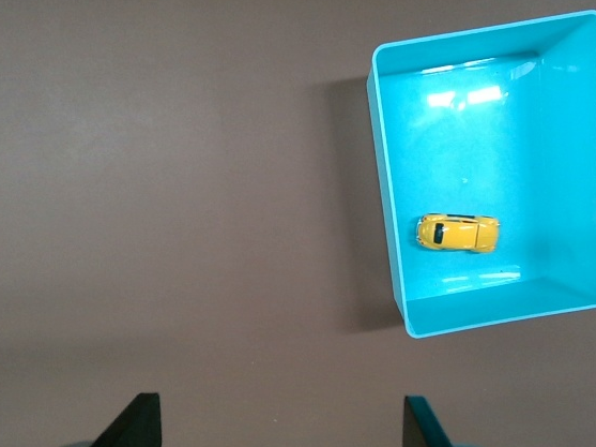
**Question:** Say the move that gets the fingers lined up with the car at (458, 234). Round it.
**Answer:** right 20 centimeters, up 4 centimeters

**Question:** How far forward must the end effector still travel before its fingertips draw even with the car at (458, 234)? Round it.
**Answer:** 38 centimeters

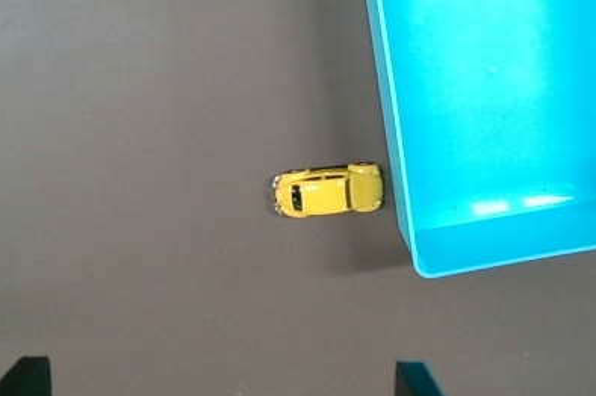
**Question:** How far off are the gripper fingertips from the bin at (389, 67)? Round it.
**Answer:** 38 centimeters

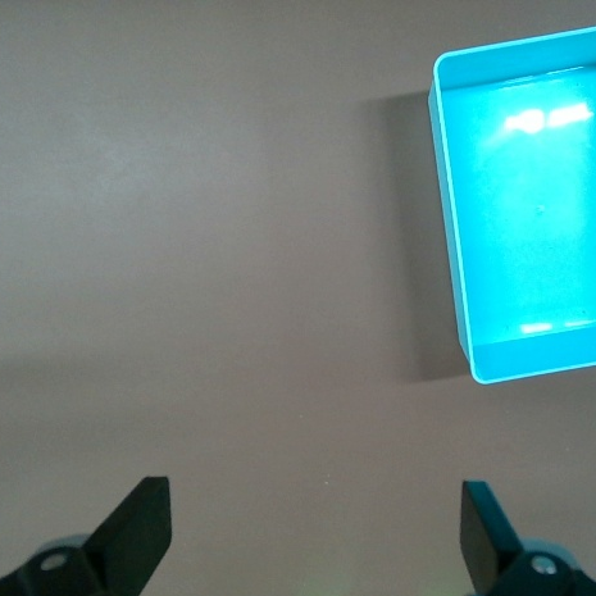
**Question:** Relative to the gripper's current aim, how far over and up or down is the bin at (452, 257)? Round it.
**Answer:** right 12 centimeters, up 7 centimeters

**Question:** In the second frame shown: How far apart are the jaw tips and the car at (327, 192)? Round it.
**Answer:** 42 centimeters

